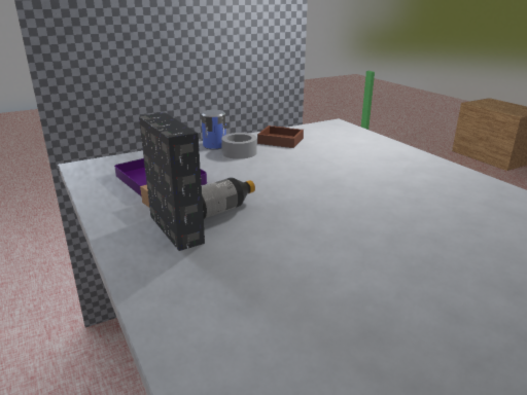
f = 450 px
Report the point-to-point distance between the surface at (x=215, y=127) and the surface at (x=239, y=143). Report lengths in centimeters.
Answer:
11.2 centimetres
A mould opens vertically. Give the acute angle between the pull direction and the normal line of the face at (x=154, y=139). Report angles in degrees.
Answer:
90 deg
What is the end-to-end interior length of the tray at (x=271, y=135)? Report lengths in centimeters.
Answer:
11.1 centimetres
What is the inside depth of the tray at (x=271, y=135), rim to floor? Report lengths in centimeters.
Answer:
2.5 centimetres
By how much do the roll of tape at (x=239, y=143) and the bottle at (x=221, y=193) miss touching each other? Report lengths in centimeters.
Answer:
26.8 centimetres
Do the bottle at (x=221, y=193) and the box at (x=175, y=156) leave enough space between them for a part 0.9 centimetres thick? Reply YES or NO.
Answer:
YES
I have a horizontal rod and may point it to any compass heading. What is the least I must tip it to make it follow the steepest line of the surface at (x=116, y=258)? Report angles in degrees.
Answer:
0 deg
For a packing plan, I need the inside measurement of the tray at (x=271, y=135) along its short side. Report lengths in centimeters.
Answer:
9.3 centimetres
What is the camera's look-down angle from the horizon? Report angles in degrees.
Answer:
25 deg
